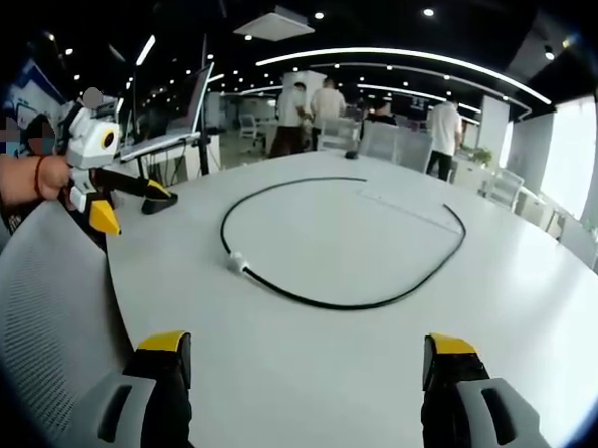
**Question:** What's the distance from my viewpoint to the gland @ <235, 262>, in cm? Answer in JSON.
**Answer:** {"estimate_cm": 27.2}

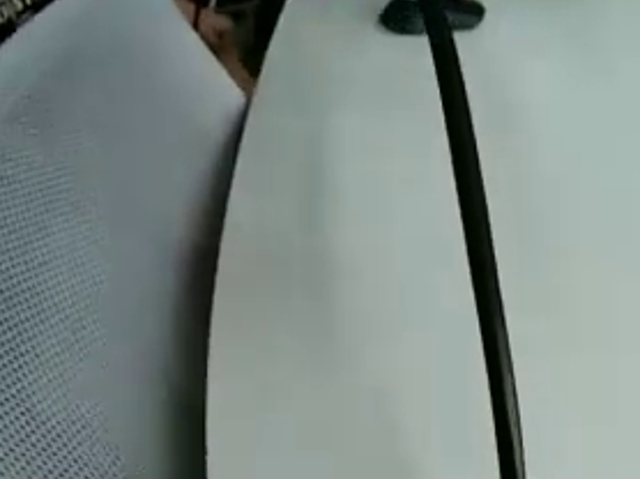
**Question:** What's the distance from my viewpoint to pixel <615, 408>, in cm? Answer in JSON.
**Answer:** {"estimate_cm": 17.5}

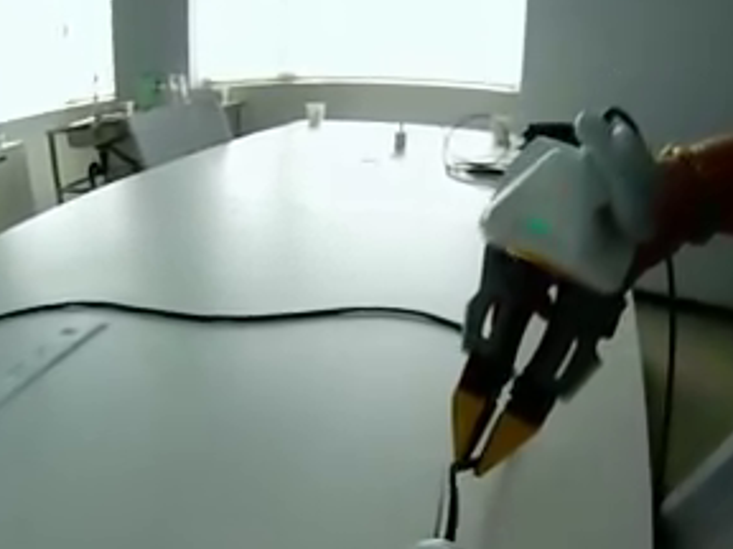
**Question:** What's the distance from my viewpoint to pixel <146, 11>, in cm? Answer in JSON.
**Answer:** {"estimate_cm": 304.6}

